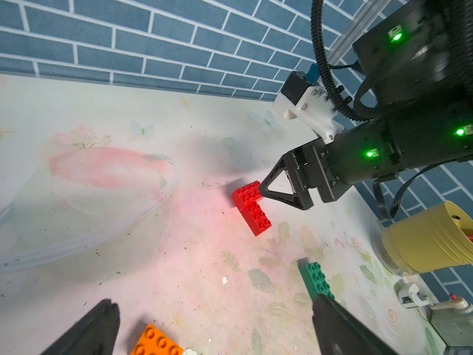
Q: If I drag the orange lego near (x=155, y=344) straight toward the red lego near (x=245, y=196), which way does it move in the image, right or left?
A: Right
Q: Poking the green lego brick near (x=313, y=276) so it moves away from the image's vertical centre line: left or right side?
A: Left
Q: If the camera were level and pointing due north, would the green lego brick near (x=313, y=276) be toward the east or west?
A: East
Q: Would the red lego near (x=245, y=196) have to shift left in the image to move horizontally toward the orange lego near (x=155, y=344)?
A: Yes
Q: Adding atmospheric haze in post, where far objects fade toward gray, which of the red lego near (x=245, y=196) or the orange lego near (x=155, y=344) would keep more of its original color?
A: The orange lego
Q: Considering only the green lego brick near (x=313, y=276) and the orange lego near (x=155, y=344), is the green lego brick near (x=313, y=276) in the foreground or the background?
A: The background
